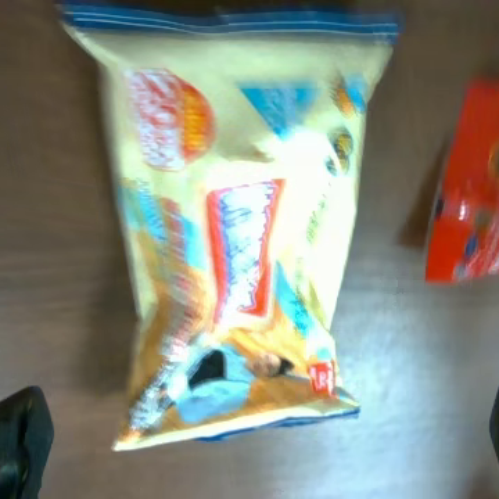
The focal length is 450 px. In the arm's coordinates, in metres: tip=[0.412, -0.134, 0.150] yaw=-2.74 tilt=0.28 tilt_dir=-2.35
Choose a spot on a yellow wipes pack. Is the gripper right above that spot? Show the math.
Yellow wipes pack: at (237, 90)
Going straight down, the gripper lands at: (206, 240)
Error right in the picture ≈ 0.017 m
Error up in the picture ≈ 0.062 m
Picture right, in the arm's axes = (cos(yaw), sin(yaw)) = (cos(-2.74), sin(-2.74)) = (-0.920, -0.391)
Picture up, in the arm's axes = (-sin(yaw), cos(yaw)) = (0.391, -0.920)
Move = error right · picture right + error up · picture up = 0.017 · (-0.920, -0.391) + 0.062 · (0.391, -0.920) = (0.009, -0.064) m
New position = tip + move = (0.412, -0.134) + (0.009, -0.064) = (0.421, -0.198) m
Length of the move = √(0.009² + (-0.064)²) = 0.065 m
Lined up (within 0.02 m)? 0.065 ≥ 0.02, so no
